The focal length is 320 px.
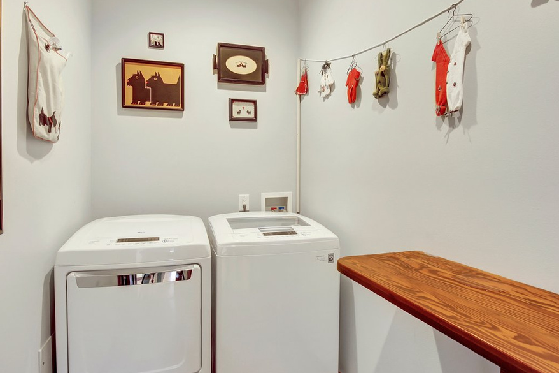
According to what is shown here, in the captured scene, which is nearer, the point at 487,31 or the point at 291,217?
the point at 487,31

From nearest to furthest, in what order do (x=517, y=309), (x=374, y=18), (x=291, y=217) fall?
(x=517, y=309) → (x=374, y=18) → (x=291, y=217)

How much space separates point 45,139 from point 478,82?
5.43 feet

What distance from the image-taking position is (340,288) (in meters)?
1.90

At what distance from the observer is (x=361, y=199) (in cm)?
166

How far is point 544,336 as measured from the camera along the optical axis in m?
0.57

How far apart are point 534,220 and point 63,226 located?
197cm

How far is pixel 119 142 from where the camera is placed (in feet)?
7.12

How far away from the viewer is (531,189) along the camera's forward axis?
0.85m

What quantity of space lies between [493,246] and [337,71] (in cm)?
136

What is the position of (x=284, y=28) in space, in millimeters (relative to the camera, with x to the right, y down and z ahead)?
(46, -1228, 2486)

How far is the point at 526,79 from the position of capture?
86cm

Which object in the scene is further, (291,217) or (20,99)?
(291,217)

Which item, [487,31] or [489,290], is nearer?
[489,290]

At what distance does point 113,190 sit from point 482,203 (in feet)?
6.96

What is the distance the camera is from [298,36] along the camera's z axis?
8.26 feet

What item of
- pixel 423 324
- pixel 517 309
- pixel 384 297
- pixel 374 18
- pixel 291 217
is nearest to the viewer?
pixel 517 309

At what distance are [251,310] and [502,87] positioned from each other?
136cm

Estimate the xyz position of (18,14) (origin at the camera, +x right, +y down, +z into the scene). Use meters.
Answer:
(-0.94, -0.62, 1.18)

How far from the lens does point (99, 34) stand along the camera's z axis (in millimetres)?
2125

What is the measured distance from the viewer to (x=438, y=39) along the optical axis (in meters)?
1.15

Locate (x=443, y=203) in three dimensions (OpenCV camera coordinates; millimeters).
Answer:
(608, 62, 1149)

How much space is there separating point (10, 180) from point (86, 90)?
108 cm
